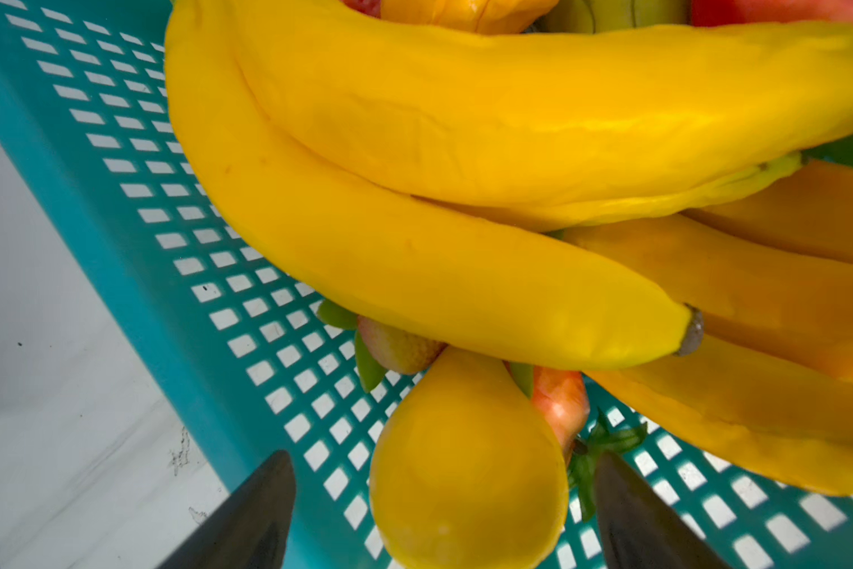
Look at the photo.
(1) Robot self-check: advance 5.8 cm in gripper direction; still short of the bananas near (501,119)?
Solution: No
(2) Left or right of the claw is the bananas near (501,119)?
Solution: right
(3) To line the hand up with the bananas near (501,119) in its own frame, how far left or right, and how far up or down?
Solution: Right: 1.3 cm, up: 7.6 cm
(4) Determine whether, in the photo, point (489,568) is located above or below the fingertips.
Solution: Below
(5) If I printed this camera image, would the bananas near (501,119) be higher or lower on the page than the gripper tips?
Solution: Higher
